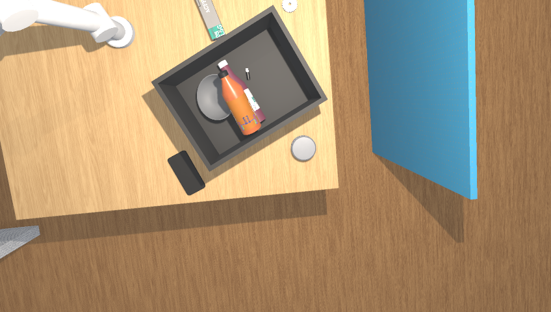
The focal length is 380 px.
How far off is the surface at (x=293, y=145) from whoever took this picture, in metres?
1.3 metres
What distance separates the bottle at pixel (x=238, y=104) from the phone at pixel (x=186, y=173), in metres?
0.3 metres
Tell me the distance between the camera and the bottle at pixel (x=238, y=104). Measure in metres.
1.1 metres
What's the distance to the bowl at pixel (x=212, y=98) from the camera position, in metres?
1.3 metres
Quick one: depth of the gear at pixel (x=288, y=7), in metres?
1.2 metres
Check whether the surface at (x=206, y=267) lies at a greater depth than the phone at pixel (x=186, y=173). Write 1 for yes and 0 for no.
1
